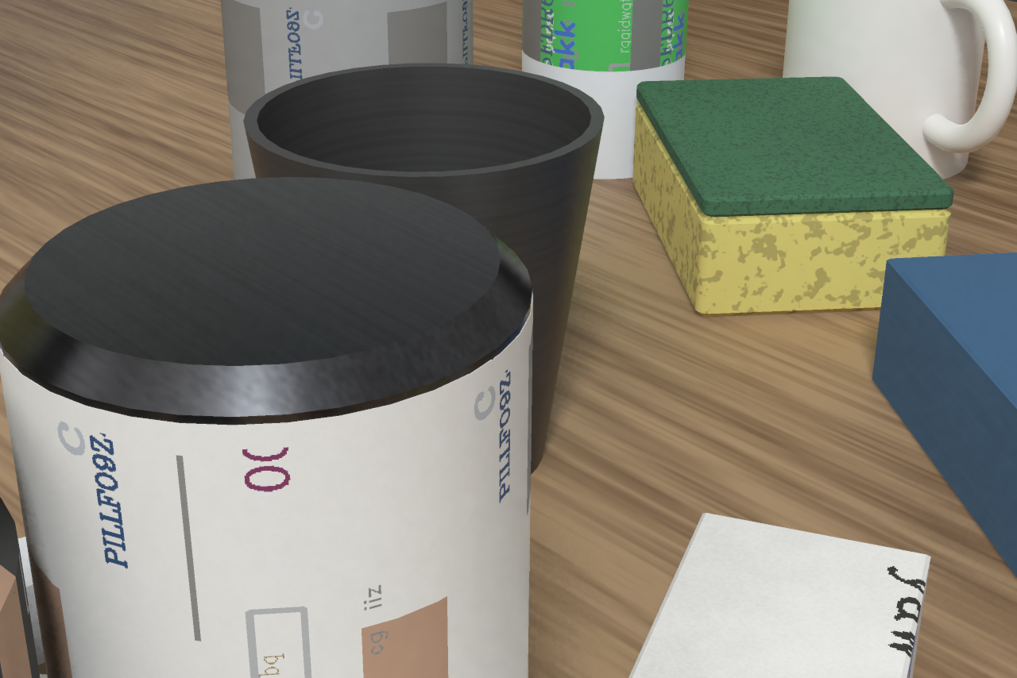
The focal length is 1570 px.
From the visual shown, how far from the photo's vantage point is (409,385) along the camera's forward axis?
173 mm

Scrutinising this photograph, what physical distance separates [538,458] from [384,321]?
0.21 m

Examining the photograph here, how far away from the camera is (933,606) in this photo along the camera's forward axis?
336 millimetres

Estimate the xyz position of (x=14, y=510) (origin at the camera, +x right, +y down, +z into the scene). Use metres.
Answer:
(-0.115, 0.040, 0.367)

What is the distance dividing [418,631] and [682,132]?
13.10 inches

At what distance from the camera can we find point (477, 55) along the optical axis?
2.325ft

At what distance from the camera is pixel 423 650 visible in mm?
189

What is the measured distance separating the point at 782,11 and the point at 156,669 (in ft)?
2.15

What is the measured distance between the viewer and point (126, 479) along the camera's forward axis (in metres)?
0.17

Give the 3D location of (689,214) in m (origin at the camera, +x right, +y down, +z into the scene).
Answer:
(0.054, -0.037, 0.467)

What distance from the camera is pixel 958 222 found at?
1.746 feet

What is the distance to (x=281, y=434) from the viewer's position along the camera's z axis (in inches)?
6.62

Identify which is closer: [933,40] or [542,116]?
[542,116]

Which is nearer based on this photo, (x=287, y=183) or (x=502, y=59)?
(x=287, y=183)

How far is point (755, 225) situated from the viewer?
450 millimetres

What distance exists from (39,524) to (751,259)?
299 millimetres

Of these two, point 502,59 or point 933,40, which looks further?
point 502,59
